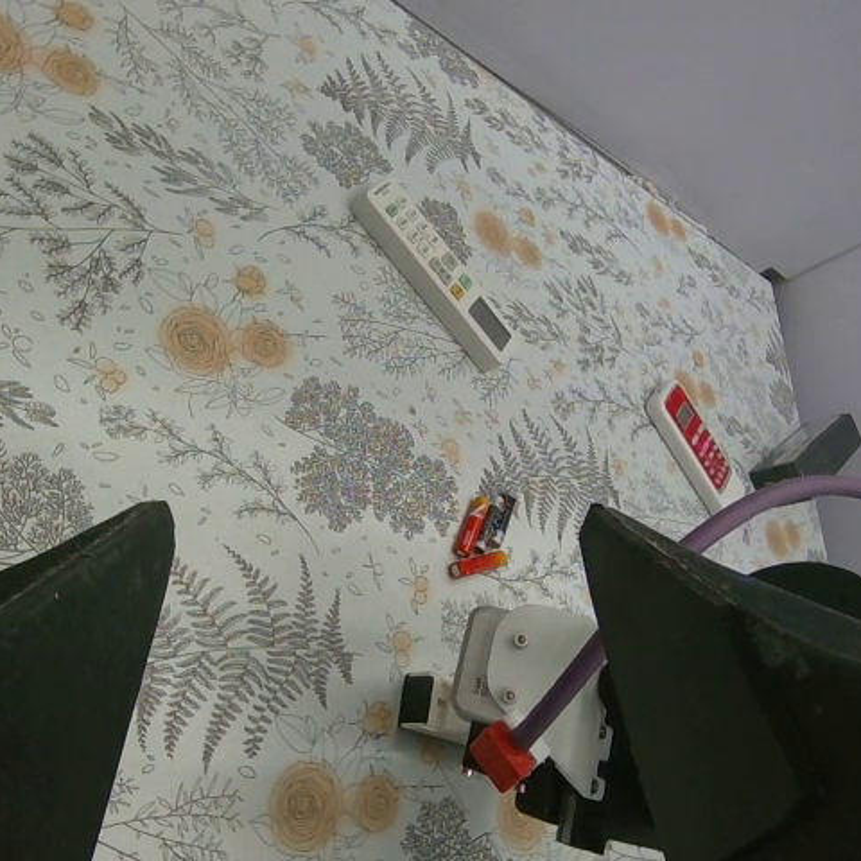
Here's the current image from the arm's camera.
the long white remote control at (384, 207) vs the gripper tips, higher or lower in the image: higher
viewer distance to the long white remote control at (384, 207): 46.3 centimeters
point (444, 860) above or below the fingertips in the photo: below
